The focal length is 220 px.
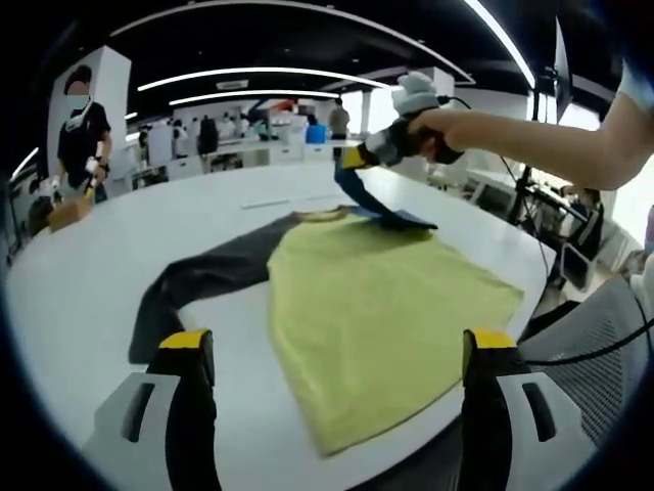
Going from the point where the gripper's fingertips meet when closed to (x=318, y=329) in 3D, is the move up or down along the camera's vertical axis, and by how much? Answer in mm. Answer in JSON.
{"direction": "down", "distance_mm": 43}

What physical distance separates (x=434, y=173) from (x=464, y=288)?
3717mm

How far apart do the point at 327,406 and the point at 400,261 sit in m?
0.246

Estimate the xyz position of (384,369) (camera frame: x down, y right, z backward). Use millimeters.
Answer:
(121, 45, -177)

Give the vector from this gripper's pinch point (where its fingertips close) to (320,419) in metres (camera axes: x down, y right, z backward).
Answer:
(0.095, -0.011, -0.009)

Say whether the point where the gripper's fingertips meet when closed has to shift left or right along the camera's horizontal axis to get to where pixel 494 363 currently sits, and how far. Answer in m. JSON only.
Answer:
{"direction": "right", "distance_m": 0.067}

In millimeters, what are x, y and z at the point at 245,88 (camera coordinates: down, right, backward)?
(-4210, -2506, -4495)

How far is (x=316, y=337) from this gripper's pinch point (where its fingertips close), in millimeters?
99

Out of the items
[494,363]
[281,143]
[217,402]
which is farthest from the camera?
[281,143]

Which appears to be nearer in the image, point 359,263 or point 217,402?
point 217,402

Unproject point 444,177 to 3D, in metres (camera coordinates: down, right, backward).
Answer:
(-1.107, 1.855, -3.319)

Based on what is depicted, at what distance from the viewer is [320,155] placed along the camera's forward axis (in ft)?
8.062

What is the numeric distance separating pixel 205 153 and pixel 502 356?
2497mm

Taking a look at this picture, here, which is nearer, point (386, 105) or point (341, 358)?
point (341, 358)

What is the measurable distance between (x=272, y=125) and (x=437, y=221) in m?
5.345

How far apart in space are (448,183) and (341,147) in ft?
6.028

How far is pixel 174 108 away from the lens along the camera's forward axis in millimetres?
3801

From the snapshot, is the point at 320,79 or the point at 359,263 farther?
the point at 320,79

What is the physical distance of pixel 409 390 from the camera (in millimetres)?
157

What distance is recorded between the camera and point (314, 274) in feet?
0.980

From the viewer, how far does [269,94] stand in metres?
4.915

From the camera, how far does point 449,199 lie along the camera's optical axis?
694 mm

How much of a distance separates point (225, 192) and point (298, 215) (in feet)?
1.147

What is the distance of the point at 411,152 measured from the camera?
0.269 metres

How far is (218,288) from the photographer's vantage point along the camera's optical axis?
0.259 metres

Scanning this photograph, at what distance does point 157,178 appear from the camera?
172.3 cm

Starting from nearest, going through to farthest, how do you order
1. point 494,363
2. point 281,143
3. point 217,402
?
1. point 494,363
2. point 217,402
3. point 281,143
